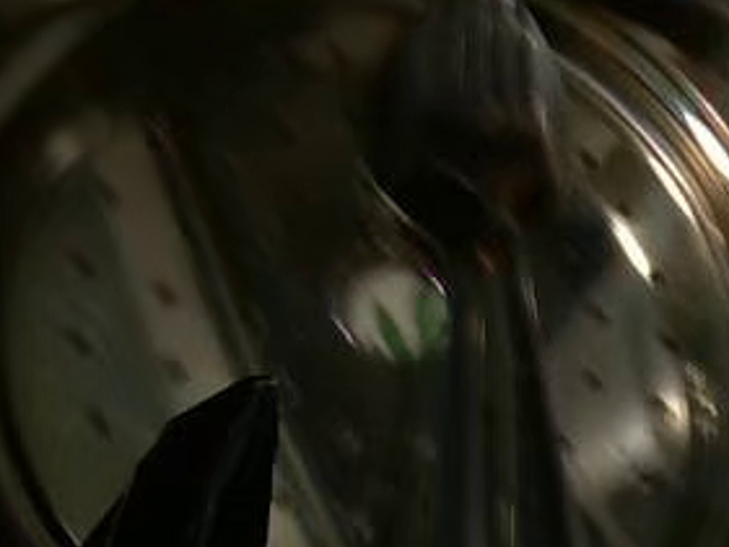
Is point (662,92) further back in the scene than the fork @ (476,125)? (Y/N)
=> Y.
What's the depth of point (530,115) in this frame?
=> Approx. 0.190m.
How much distance lies between the fork @ (476,125) and point (255,162), point to point?
=> Approx. 0.045m.
For this image, determine the depth of point (151,224).
=> Approx. 0.200m.
Distance between point (530,115) and point (662,92) please
=> Approx. 0.044m.
Point (255,162) — depth?
=> Approx. 0.207m.
Range to point (219,68)?
=> Approx. 0.210m.
Let me know the depth of point (58,146).
=> Approx. 0.196m.
